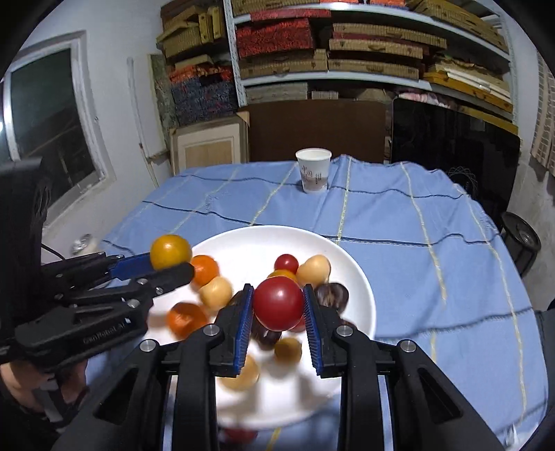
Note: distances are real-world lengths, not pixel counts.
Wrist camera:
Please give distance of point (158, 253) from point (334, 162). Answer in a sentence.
Point (158, 253) and point (334, 162) sit about 523 mm from each other.
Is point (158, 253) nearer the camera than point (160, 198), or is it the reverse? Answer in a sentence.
Looking at point (158, 253) and point (160, 198), the camera sits closer to point (158, 253).
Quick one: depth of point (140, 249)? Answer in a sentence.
Point (140, 249) sits 351 mm from the camera.
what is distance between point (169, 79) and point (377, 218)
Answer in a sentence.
The distance separating point (169, 79) and point (377, 218) is roughly 1772 mm.
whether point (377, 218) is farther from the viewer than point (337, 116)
No.
